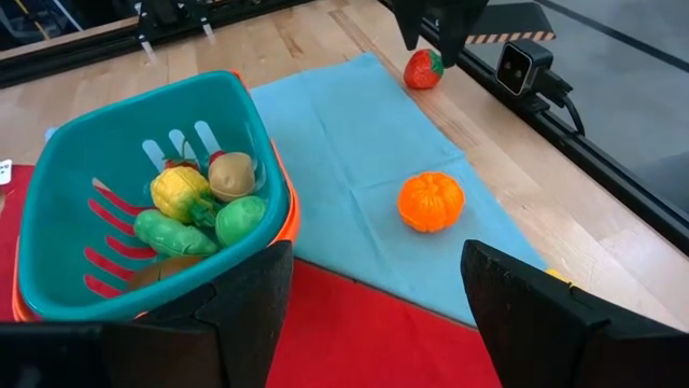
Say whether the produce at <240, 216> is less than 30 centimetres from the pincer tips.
Yes.
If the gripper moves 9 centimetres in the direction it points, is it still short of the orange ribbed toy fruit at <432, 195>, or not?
Yes.
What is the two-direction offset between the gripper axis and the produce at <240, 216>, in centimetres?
The sideways and vertical offset from the gripper's axis to the produce at <240, 216> is 9.3 centimetres to the left and 4.9 centimetres down.
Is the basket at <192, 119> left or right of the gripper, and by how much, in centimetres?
Probably 16.9 centimetres to the left.
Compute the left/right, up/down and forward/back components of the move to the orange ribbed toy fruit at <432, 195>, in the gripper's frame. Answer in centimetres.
It's 5.5 centimetres to the right, 3.6 centimetres down and 16.1 centimetres forward in the gripper's frame.
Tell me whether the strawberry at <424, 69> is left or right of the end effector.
Should be right.
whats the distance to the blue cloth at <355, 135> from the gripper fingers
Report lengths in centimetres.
That's about 29.1 centimetres.
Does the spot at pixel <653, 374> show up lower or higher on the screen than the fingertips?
In the picture, the spot at pixel <653, 374> appears lower than the fingertips.
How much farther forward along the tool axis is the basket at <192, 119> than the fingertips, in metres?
The basket at <192, 119> is 0.261 metres ahead.
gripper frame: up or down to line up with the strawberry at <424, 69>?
In the tool frame, the vertical direction toward the strawberry at <424, 69> is up.
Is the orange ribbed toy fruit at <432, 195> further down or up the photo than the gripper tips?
The orange ribbed toy fruit at <432, 195> is further up in the photo.
